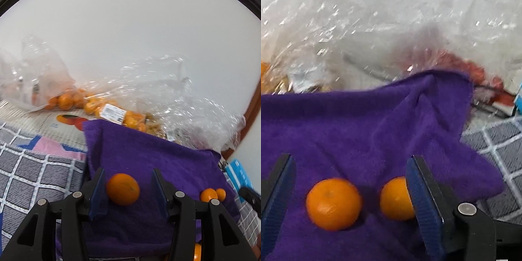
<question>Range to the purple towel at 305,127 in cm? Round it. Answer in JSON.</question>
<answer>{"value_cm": 27}</answer>
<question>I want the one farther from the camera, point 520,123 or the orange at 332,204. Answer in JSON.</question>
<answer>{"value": "point 520,123"}</answer>
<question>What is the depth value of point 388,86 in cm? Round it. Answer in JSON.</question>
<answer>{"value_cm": 28}</answer>
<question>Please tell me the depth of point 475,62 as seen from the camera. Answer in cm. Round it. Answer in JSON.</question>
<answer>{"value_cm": 34}</answer>
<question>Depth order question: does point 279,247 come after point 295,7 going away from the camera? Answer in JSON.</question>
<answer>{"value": false}</answer>
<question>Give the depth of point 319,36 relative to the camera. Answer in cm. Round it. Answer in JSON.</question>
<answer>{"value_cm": 28}</answer>
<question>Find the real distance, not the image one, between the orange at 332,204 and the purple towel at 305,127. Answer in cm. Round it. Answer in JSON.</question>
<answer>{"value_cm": 12}</answer>
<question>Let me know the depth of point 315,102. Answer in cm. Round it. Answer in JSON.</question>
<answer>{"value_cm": 27}</answer>
